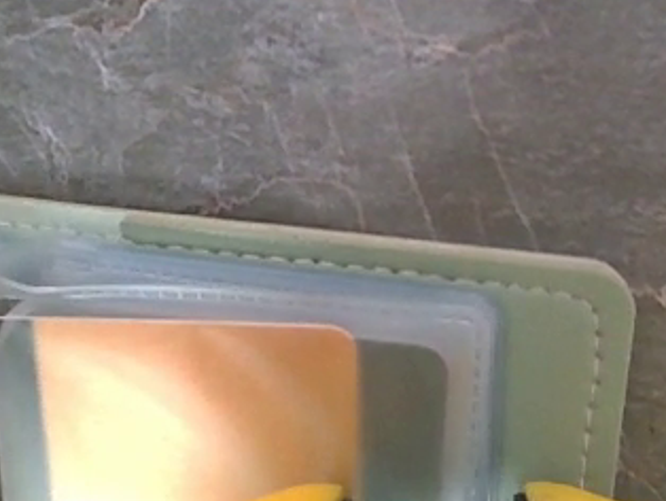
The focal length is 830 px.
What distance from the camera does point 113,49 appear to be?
9.6cm

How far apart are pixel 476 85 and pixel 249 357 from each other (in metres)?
0.038

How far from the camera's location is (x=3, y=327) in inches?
3.88

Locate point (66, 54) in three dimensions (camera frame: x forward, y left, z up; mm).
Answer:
(98, 30, 23)

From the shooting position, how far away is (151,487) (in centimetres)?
9.9

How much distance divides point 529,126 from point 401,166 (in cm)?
1.4

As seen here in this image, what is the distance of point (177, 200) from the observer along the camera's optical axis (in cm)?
10.0

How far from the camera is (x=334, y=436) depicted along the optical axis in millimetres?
92

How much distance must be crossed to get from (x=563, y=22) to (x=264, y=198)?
0.039 metres

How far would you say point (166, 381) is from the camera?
0.313ft

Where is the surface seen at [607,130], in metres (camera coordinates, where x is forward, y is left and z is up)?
(0.080, -0.027, 0.012)

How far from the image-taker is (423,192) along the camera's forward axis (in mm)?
89

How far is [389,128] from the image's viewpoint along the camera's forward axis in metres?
0.088

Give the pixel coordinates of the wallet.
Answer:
(563, 321)
